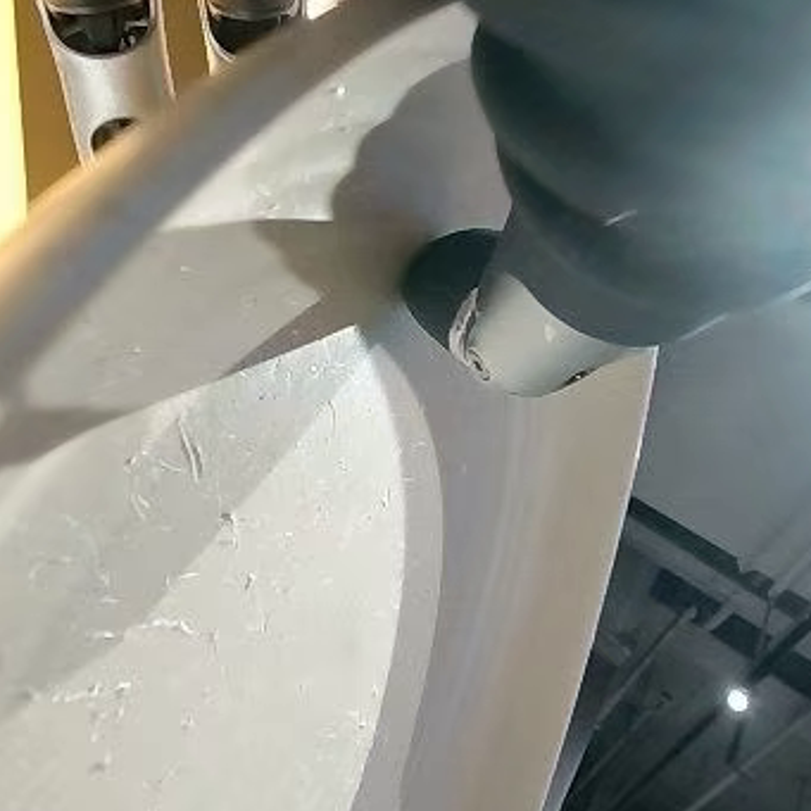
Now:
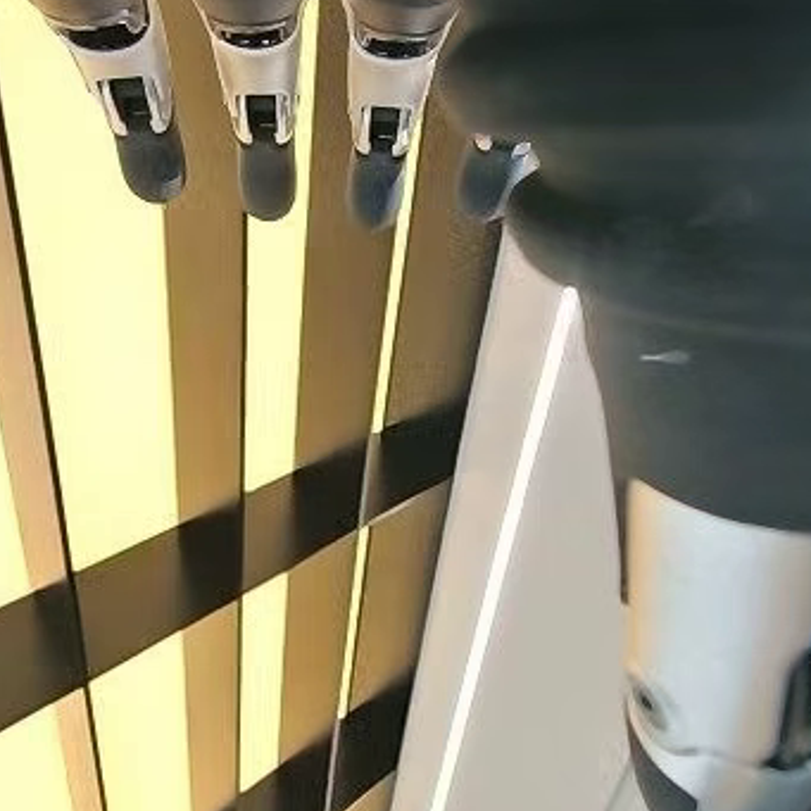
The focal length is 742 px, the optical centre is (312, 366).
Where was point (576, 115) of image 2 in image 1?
on the gripper
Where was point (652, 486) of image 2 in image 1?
on the gripper
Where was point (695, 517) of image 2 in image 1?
on the gripper
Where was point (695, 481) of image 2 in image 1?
on the gripper
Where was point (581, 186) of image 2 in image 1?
on the gripper
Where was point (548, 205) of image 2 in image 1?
on the gripper
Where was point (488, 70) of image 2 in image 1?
on the gripper
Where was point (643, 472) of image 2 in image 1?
on the gripper
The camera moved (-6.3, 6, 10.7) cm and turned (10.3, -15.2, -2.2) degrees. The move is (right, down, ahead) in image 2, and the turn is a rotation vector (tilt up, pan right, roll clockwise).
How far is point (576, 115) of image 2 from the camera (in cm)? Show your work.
Match in image 1: it moves with the camera, so can't triangulate
Depth by eye ~ 5.2 cm
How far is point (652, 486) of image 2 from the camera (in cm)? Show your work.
Match in image 1: it moves with the camera, so can't triangulate
Depth by eye ~ 6.5 cm
